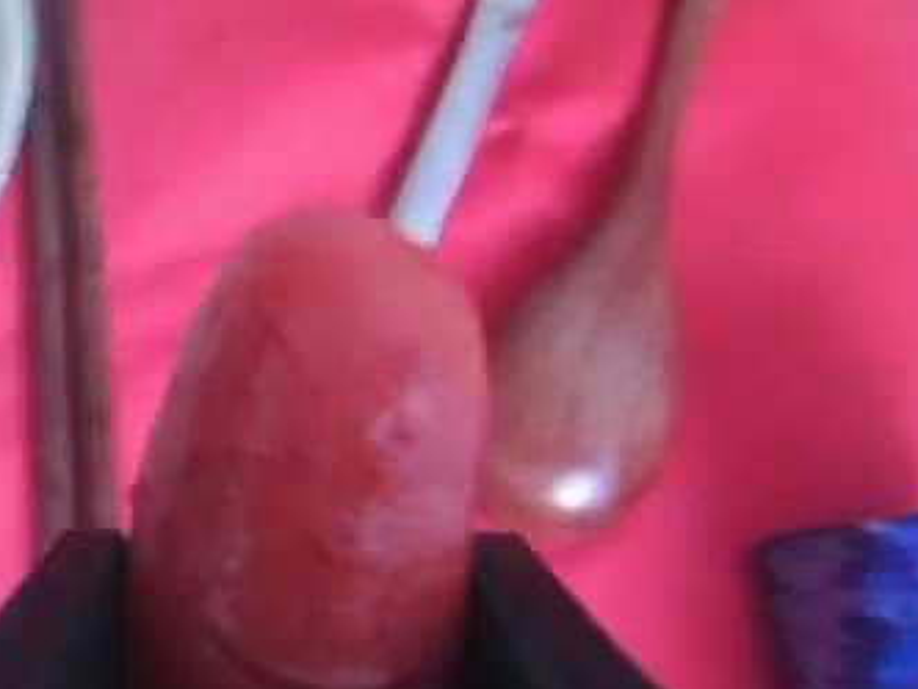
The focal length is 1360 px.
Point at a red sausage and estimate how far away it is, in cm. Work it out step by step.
Pixel: (302, 502)
Endpoints: (130, 585), (462, 599)
Apparent size = √((462 − 130)² + (599 − 585)²) = 332 px
Real size ≈ 2.5 cm
Depth = focal length × real size ÷ apparent size = 1360 × 2.5 ÷ 332 = 10.2 cm
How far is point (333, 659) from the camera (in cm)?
9.2
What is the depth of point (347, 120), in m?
0.272
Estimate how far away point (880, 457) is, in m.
0.269
